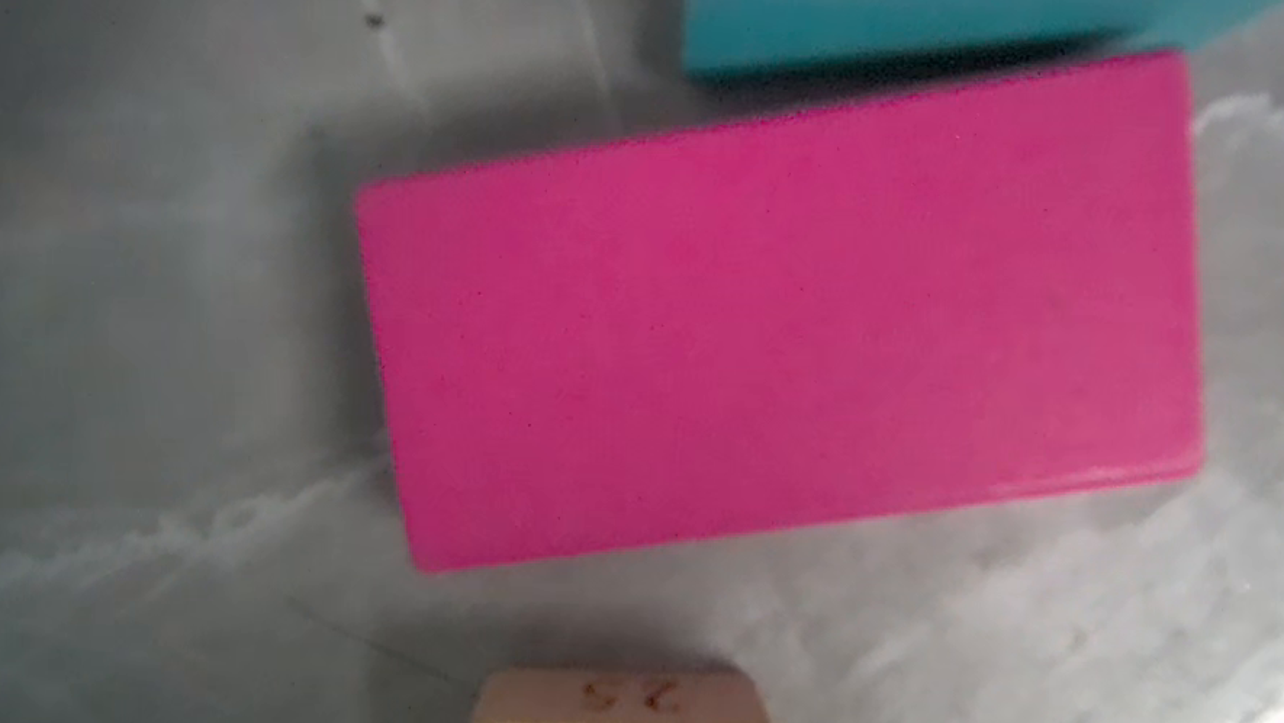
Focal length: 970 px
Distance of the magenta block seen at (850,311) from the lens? Roughly 72 mm from the viewpoint.
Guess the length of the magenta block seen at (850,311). Approximately 60 mm.
